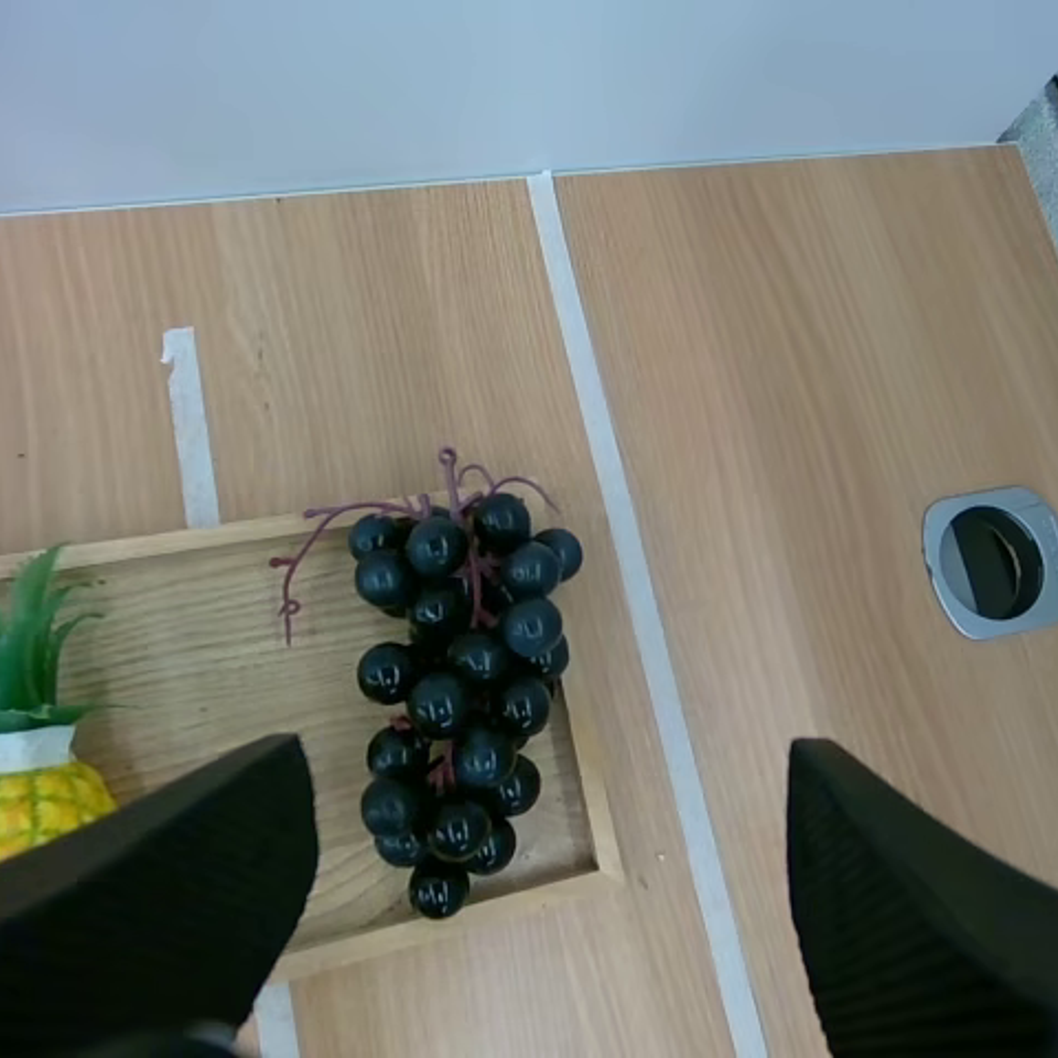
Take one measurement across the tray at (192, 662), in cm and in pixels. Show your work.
Actual span ~ 15.8 cm
Edge pixels: (294, 517), (372, 955)
Span in pixels = sqrt((372 - 294)**2 + (955 - 517)**2) = 445 px
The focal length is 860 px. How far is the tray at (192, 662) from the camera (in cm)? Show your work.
Depth = focal length * actual span / span in pixels = 860 * 15.8 / 445 = 30.5 cm
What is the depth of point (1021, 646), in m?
0.395
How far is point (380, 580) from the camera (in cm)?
29.5
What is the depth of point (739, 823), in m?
0.349
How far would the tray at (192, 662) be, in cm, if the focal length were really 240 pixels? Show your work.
Depth = focal length * actual span / span in pixels = 240 * 15.8 / 445 = 8.5 cm
